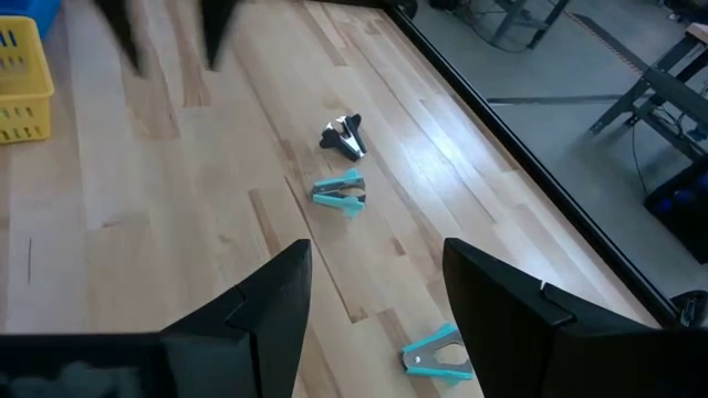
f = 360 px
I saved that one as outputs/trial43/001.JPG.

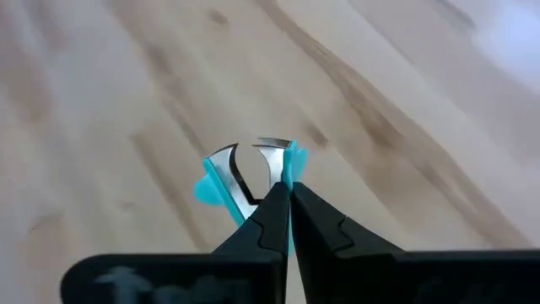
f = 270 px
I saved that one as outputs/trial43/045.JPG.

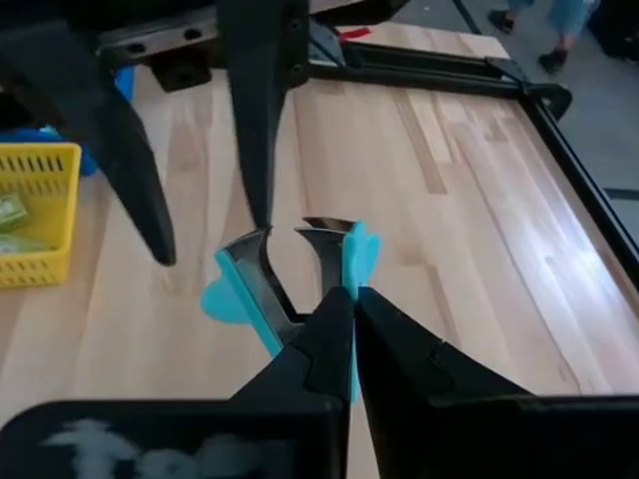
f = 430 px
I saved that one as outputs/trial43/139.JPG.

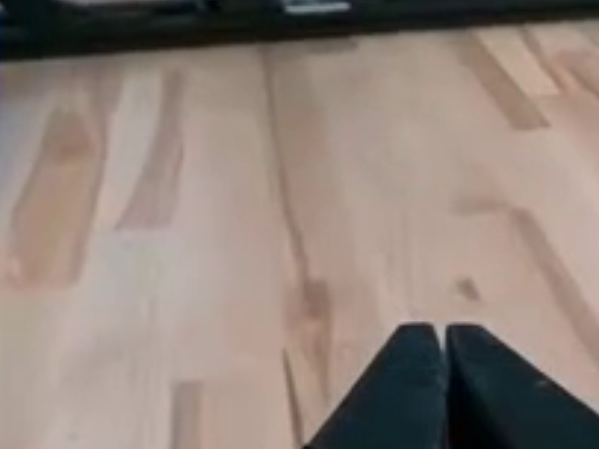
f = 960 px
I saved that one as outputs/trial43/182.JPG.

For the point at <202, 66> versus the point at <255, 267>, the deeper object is the point at <202, 66>.
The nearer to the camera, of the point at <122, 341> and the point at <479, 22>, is the point at <122, 341>.
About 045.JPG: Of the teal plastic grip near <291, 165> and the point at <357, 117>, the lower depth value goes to the teal plastic grip near <291, 165>.
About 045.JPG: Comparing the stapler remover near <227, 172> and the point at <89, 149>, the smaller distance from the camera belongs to the stapler remover near <227, 172>.
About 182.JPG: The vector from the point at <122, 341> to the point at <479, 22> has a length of 45.7 cm.
